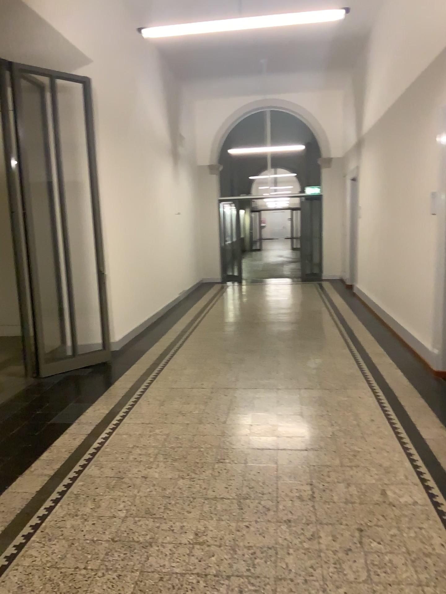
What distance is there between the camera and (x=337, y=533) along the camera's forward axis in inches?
93.8

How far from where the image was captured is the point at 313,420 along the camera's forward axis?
374 centimetres

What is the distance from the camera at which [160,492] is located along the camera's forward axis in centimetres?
281

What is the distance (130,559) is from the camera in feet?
7.45

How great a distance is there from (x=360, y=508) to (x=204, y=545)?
85 cm

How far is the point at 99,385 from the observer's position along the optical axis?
4711 millimetres

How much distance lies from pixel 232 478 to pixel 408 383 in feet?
7.25

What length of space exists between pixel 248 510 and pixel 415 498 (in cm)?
91

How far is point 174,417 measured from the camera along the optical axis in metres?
3.87

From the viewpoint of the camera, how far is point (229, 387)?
4520mm

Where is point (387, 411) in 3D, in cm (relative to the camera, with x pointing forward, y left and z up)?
(384, -129, -94)

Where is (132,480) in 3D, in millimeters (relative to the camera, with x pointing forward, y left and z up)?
(2951, 537, -1138)

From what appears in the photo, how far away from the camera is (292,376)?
4.78 metres

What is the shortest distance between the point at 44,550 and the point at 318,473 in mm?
1553

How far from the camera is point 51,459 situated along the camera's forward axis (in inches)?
128

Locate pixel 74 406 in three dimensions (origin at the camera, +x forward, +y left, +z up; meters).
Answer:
(4.19, 1.25, -0.98)
